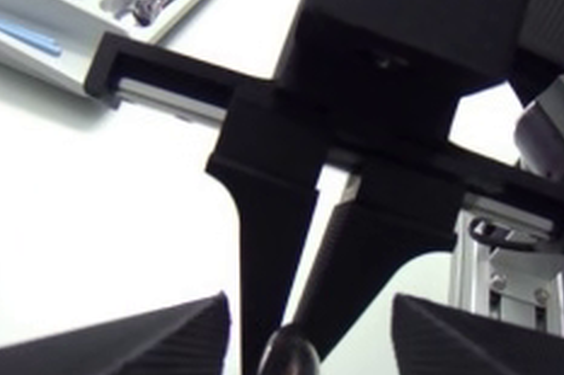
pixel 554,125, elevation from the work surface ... 153 millimetres
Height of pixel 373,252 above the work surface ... 209 millimetres
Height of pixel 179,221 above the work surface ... 0 millimetres
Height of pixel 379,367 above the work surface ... 0 millimetres
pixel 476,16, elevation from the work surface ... 279 millimetres
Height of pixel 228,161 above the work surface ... 215 millimetres
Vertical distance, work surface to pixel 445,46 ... 272 millimetres
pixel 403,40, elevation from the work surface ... 271 millimetres
